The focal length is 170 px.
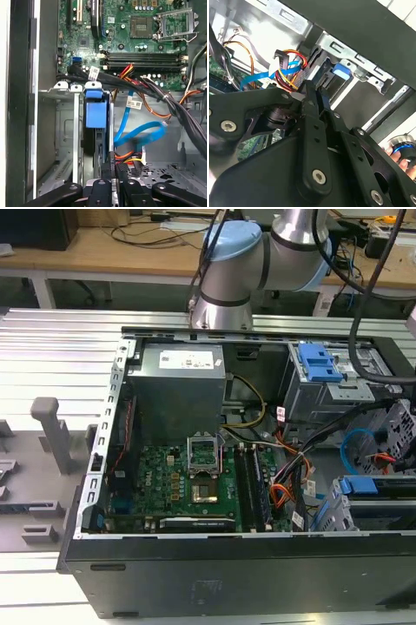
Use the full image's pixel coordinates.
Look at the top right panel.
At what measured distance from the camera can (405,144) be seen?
0.42 meters

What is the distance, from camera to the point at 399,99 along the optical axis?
0.567ft

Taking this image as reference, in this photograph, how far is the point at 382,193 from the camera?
0.234 feet

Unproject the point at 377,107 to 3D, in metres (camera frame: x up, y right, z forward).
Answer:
(-0.004, 0.071, 0.193)

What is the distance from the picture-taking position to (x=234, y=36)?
0.937ft

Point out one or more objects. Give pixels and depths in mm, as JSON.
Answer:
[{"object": "round silver-blue knob", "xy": [401, 144], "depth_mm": 422}]

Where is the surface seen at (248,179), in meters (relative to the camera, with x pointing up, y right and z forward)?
(-0.026, -0.022, 0.056)

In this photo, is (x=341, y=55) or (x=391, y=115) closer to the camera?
(x=341, y=55)

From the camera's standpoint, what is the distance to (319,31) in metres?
0.14

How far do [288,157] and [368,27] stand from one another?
11.3 centimetres

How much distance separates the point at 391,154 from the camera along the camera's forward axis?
0.42 meters

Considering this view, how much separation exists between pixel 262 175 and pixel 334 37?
116 millimetres

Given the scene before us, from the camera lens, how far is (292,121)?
0.11 m

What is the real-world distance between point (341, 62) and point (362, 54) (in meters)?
0.02

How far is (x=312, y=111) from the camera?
0.11 metres

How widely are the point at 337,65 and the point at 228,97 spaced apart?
11.0 centimetres

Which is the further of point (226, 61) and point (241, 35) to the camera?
point (241, 35)

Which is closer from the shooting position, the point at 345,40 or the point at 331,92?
the point at 345,40
